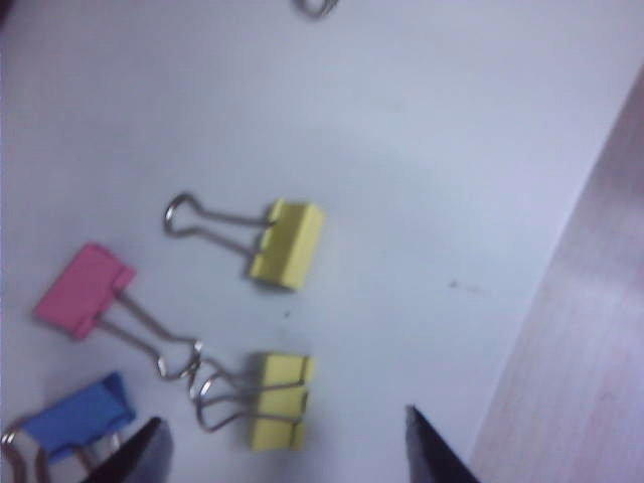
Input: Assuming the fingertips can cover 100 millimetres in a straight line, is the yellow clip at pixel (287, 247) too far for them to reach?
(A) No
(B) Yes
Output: A
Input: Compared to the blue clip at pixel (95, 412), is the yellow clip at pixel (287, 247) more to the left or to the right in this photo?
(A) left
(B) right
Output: B
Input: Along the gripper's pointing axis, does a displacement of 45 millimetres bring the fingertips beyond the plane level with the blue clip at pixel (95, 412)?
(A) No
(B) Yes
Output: B
